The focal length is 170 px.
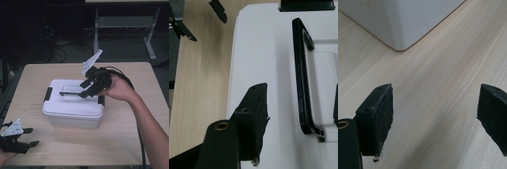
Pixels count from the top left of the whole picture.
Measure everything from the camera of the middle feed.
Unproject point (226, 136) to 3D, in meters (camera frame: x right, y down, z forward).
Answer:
(-0.009, 0.019, 0.064)

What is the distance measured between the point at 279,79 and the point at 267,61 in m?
0.026

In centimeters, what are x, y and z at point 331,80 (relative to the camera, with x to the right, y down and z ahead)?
(8.1, -0.4, 16.9)

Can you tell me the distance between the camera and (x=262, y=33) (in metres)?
0.202

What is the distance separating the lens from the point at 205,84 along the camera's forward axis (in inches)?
13.89

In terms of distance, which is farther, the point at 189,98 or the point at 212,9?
the point at 212,9

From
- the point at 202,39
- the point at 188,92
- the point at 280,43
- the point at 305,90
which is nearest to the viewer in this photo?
the point at 305,90

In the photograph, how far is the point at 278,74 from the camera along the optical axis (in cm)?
17.6

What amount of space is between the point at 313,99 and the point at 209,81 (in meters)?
0.238

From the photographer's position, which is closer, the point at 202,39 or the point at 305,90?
the point at 305,90

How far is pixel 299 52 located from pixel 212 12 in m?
0.341

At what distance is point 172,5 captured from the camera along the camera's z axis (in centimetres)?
133.9

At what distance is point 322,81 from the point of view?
17.0cm

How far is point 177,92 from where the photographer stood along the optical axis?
1.170 feet

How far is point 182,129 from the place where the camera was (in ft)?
1.072

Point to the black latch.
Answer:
(306, 5)

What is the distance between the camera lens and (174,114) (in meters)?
0.340

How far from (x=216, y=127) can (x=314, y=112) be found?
0.114 m
